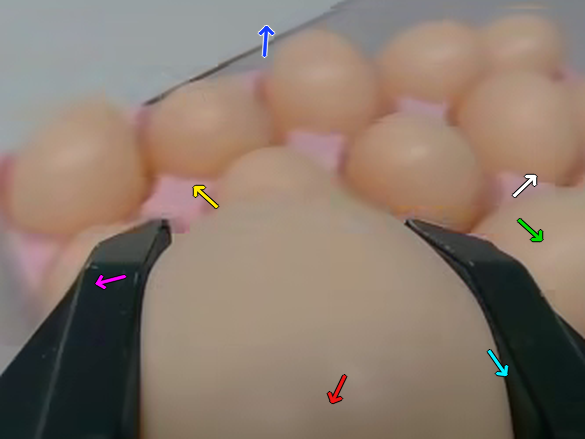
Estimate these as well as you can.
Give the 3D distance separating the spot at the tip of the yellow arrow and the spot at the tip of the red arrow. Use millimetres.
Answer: 133
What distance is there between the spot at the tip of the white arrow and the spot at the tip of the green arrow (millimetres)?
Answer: 47
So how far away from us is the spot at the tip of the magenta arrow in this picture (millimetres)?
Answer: 73
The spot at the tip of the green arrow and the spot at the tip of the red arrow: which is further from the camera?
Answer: spot at the tip of the green arrow
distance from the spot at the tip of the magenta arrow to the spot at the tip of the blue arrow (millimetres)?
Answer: 267
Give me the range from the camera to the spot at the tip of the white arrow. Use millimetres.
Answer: 221
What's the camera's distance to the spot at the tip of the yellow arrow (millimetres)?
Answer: 190
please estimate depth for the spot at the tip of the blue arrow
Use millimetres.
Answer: 322
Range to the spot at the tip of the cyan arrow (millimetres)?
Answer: 69
